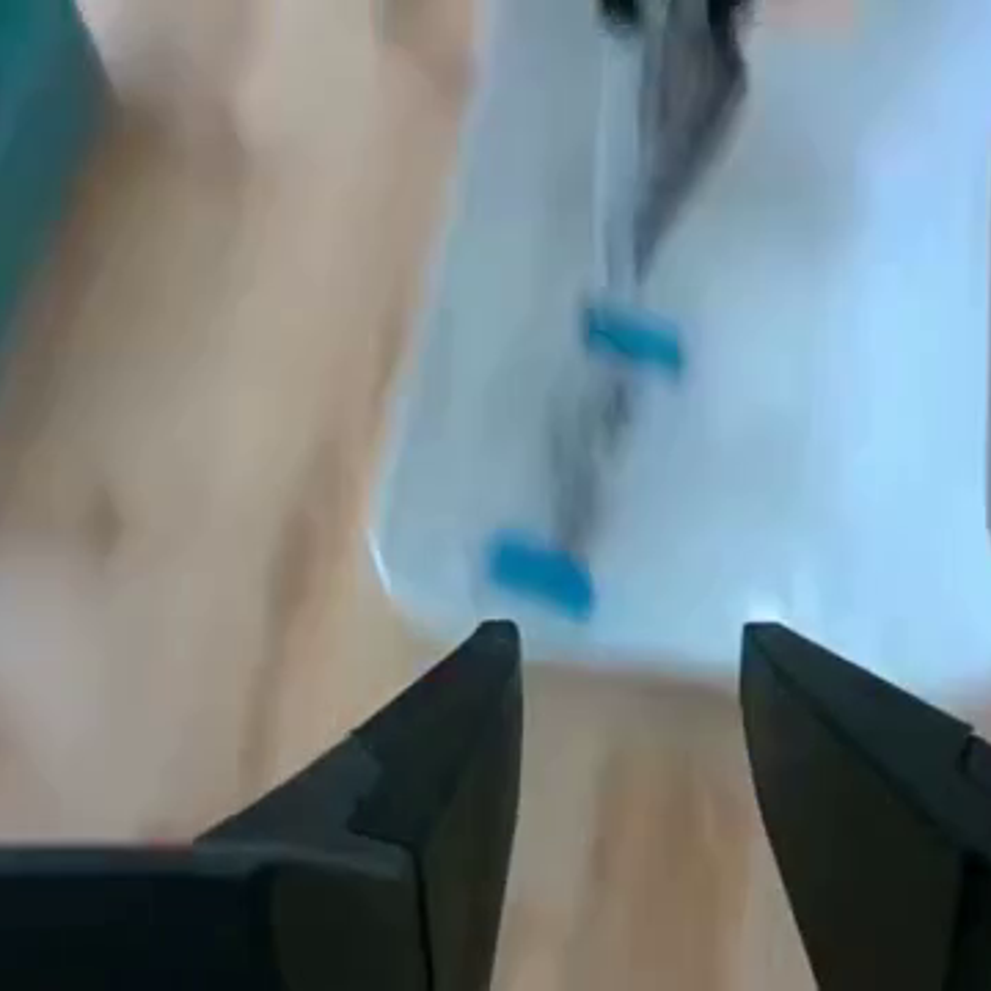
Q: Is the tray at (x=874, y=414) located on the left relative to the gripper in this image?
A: No.
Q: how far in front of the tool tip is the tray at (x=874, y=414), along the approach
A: Around 6.4 inches.
